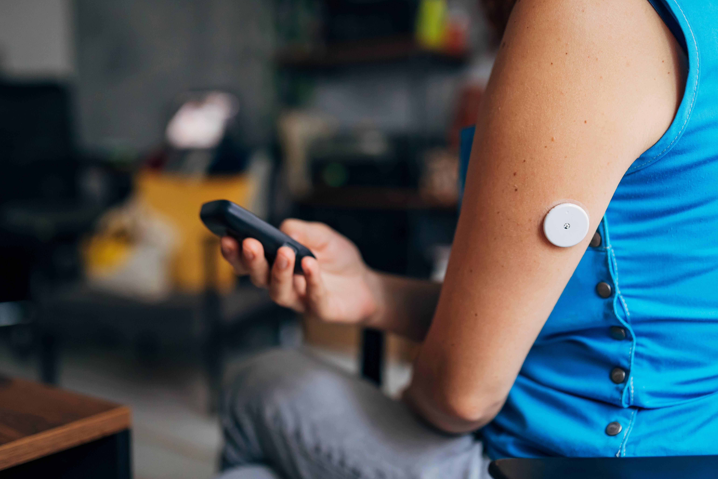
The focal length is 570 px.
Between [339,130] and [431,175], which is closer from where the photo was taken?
[431,175]

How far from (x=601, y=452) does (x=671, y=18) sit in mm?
386

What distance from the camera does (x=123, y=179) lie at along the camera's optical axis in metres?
3.05

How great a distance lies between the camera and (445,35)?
262 centimetres

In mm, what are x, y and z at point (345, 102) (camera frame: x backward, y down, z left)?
(-3154, -758, 72)

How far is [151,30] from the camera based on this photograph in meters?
3.75

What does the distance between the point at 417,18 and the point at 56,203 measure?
184 centimetres

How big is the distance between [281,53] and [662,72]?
2.68m

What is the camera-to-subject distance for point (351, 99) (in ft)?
10.3

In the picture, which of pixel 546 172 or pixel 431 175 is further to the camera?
pixel 431 175

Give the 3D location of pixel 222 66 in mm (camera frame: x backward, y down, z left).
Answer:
(-3473, -1055, 830)

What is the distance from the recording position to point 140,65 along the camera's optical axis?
384cm

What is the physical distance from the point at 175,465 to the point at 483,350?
4.59ft

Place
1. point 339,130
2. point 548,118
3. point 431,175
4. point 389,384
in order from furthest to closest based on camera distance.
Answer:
point 339,130, point 431,175, point 389,384, point 548,118

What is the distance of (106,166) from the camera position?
3.19 m

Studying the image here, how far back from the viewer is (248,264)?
2.08 ft

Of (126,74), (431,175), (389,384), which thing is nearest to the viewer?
(389,384)

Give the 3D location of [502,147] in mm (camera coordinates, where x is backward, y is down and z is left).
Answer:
(-463, -75, -117)

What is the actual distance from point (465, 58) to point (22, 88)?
7.10 ft

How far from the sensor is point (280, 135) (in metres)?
2.86

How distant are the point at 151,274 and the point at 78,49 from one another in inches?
116

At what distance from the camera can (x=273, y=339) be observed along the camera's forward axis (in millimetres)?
2424
